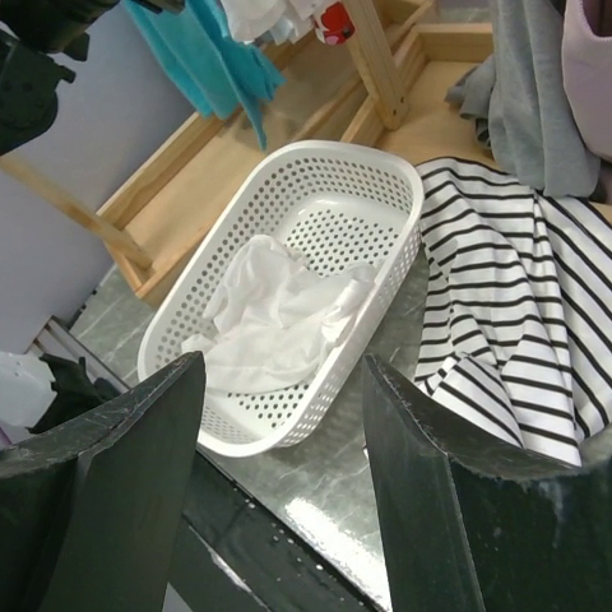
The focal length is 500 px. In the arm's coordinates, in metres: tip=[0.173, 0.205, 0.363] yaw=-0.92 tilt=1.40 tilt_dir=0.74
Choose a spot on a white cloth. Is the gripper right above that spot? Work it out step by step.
White cloth: pixel (278, 315)
Where the gripper would land: (488, 504)
Offset right in the image ≈ -0.184 m
Offset up in the image ≈ 0.201 m
Image right, in the arm's axes = (cos(yaw), sin(yaw)) = (cos(-0.92), sin(-0.92)) = (0.606, -0.796)
Image up, in the arm's axes = (-sin(yaw), cos(yaw)) = (0.796, 0.606)
Move = offset right × image right + offset up × image up = -0.184 × (0.606, -0.796) + 0.201 × (0.796, 0.606) = (0.048, 0.268) m
Target = tip + move = (0.173, 0.205) + (0.048, 0.268) = (0.221, 0.473) m
Distance to move = √(0.048² + 0.268²) = 0.272 m
Lined up (within 0.02 m)? 0.272 ≥ 0.02, so no
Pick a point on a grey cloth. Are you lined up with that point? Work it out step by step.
Grey cloth: pixel (515, 92)
Where the gripper would land: (488, 504)
Offset right in the image ≈ 0.095 m
Offset up in the image ≈ 0.282 m
Image right, in the arm's axes = (cos(yaw), sin(yaw)) = (cos(-0.92), sin(-0.92)) = (0.606, -0.796)
Image up, in the arm's axes = (-sin(yaw), cos(yaw)) = (0.796, 0.606)
Move = offset right × image right + offset up × image up = 0.095 × (0.606, -0.796) + 0.282 × (0.796, 0.606) = (0.282, 0.095) m
Target = tip + move = (0.173, 0.205) + (0.282, 0.095) = (0.455, 0.300) m
Distance to move = √(0.282² + 0.095²) = 0.298 m
Lined up (within 0.02 m)? 0.298 ≥ 0.02, so no
